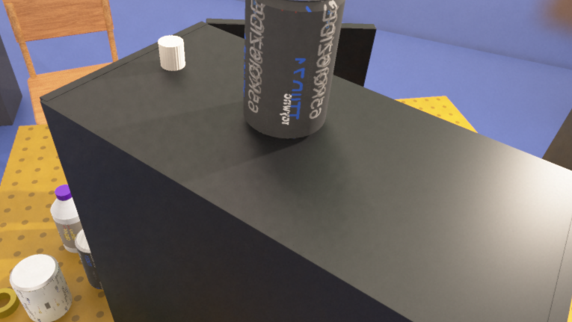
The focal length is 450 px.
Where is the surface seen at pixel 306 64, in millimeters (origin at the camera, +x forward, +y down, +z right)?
(364, -78, 17)

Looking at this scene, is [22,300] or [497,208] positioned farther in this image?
[22,300]

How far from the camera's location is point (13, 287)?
29.24 inches

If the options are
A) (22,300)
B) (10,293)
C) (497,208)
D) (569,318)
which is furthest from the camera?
(569,318)

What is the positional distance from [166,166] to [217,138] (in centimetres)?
5.7

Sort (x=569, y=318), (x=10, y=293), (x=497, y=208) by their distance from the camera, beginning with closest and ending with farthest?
(x=497, y=208), (x=10, y=293), (x=569, y=318)

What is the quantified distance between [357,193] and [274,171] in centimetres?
7.2

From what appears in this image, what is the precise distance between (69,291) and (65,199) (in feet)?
0.56

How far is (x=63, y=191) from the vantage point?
84.9cm

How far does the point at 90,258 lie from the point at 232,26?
1.596 feet

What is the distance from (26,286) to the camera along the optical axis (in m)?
0.74

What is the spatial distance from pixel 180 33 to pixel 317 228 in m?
0.34

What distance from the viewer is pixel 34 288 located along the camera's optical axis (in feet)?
2.44

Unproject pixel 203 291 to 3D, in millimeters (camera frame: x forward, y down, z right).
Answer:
(454, 131, -82)

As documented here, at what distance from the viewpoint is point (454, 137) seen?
444mm

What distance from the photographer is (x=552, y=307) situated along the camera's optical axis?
0.31m

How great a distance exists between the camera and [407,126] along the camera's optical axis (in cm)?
45.1

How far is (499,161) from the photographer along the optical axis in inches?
16.56

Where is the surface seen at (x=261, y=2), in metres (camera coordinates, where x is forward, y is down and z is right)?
(0.339, -0.119, -0.018)

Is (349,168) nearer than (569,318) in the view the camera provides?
Yes

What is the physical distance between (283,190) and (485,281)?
0.16m

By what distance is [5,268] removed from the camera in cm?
88.7
